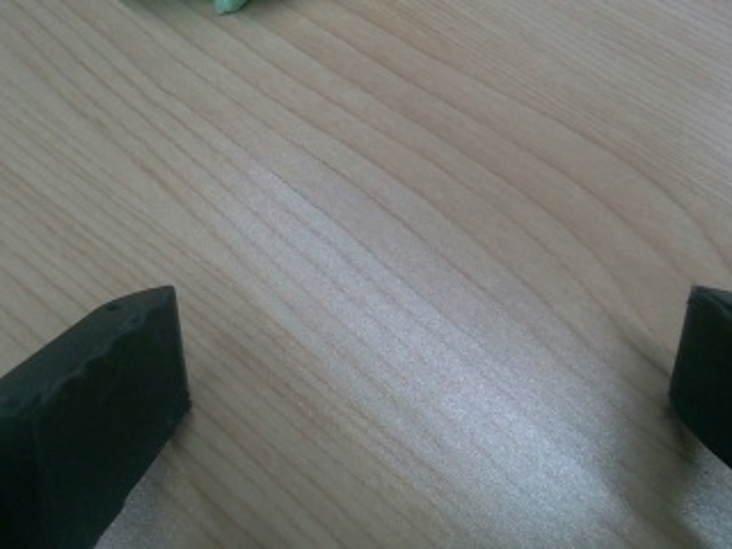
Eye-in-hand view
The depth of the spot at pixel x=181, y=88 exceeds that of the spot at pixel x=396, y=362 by 3.4 centimetres.
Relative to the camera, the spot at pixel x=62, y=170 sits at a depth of 12.3 centimetres.
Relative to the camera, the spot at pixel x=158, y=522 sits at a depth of 8.9 centimetres.
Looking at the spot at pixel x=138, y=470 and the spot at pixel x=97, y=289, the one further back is the spot at pixel x=97, y=289.
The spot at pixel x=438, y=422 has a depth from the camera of 9.4 centimetres.
